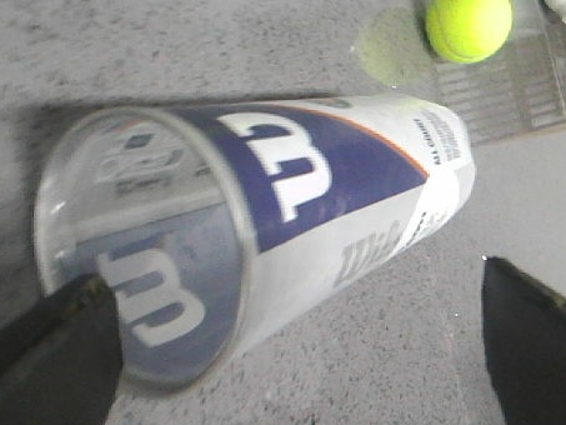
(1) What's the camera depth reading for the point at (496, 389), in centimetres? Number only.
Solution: 11.2
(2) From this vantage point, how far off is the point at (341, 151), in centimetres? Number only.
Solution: 18.3
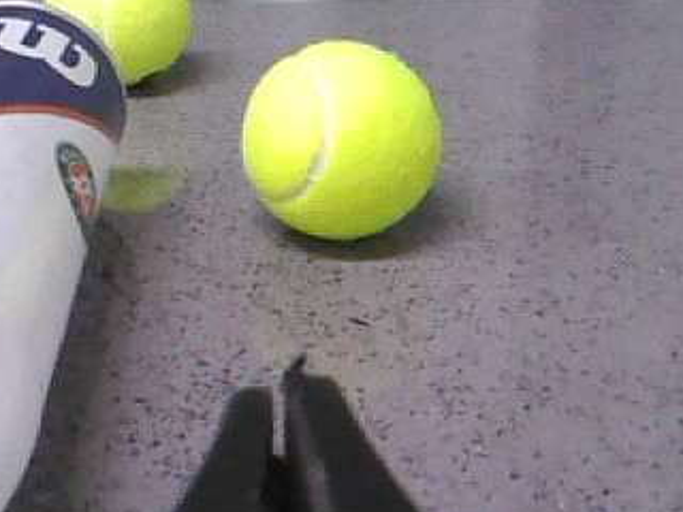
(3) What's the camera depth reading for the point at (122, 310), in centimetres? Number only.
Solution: 31.0
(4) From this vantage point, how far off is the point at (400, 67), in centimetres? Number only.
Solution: 33.6
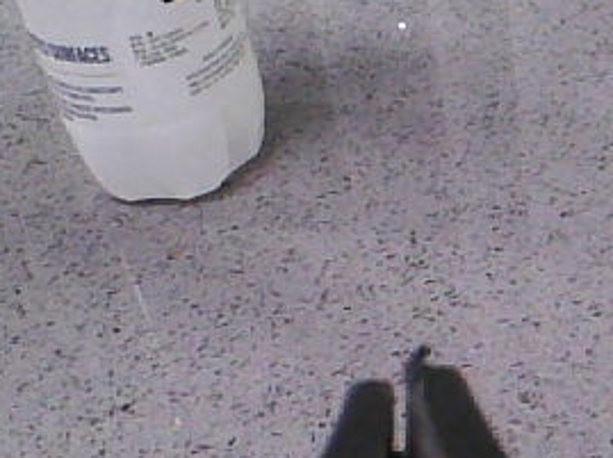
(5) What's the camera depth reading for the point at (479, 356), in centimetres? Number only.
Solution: 31.6
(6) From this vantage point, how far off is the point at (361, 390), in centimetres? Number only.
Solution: 11.2
